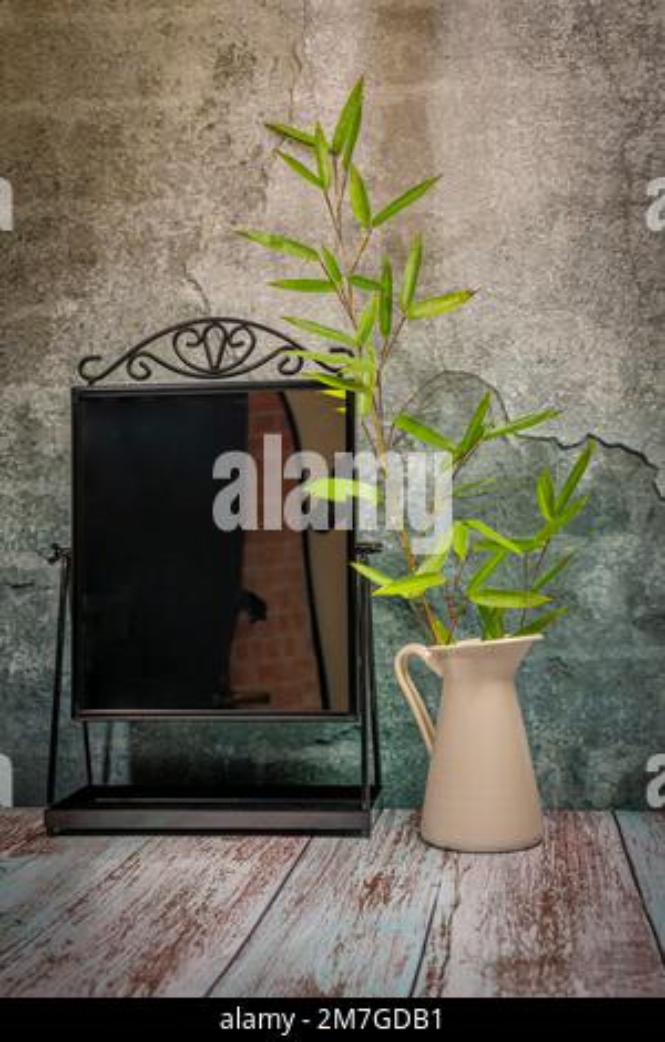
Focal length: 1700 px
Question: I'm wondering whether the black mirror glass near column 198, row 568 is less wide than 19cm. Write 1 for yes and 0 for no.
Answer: 0

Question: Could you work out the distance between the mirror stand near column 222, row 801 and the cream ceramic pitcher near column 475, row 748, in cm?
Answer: Around 25.4cm, point to point.

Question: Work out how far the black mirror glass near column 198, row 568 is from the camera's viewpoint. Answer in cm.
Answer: About 158.2cm from the camera.

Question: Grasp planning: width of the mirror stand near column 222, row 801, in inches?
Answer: The mirror stand near column 222, row 801: about 11.3in.

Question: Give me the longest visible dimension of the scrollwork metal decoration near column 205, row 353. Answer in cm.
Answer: Somewhere around 26.2cm.

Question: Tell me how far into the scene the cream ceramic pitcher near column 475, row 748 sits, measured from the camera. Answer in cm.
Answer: 146.1cm.

